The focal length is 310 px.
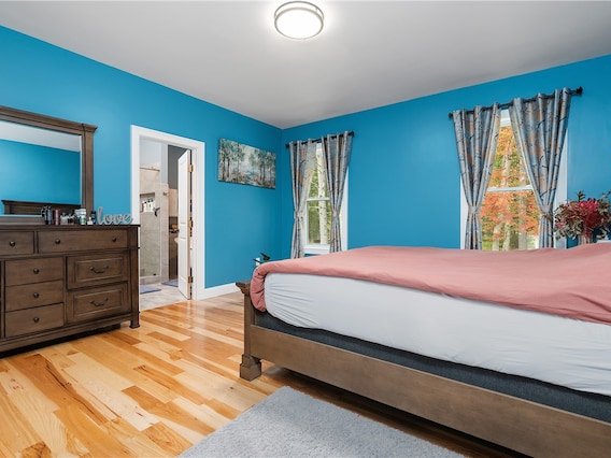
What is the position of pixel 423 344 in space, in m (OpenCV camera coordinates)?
(0.50, 0.49, 1.29)

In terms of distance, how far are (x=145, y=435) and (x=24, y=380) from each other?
3.83 ft

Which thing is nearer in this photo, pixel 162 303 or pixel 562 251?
pixel 562 251

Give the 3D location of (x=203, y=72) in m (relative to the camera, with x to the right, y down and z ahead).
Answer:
(-1.07, -1.66, 3.25)

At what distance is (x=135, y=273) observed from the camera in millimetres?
3021

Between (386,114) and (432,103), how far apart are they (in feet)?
1.95

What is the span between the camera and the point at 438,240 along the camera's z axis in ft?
12.2

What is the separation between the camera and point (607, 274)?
1088mm

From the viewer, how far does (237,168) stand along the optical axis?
444 centimetres

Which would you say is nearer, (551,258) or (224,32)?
(551,258)

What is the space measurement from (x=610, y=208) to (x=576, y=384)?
2576 mm

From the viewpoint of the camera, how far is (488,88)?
11.1 feet

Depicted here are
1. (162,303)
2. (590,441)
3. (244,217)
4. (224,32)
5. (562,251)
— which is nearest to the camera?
(590,441)

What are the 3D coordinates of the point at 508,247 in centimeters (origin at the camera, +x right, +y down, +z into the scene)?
(228, 21, 341)

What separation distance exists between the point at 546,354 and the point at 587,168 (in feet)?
9.36

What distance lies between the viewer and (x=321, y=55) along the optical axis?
2.87 metres

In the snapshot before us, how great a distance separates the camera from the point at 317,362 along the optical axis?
1.68 m

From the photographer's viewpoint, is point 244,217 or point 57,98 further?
point 244,217

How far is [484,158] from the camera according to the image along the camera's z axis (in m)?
3.35

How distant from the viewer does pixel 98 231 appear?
2748 millimetres

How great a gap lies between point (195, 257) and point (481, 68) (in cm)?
391

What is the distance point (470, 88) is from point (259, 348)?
359 centimetres

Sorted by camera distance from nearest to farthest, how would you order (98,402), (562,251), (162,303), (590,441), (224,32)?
(590,441) → (98,402) → (562,251) → (224,32) → (162,303)
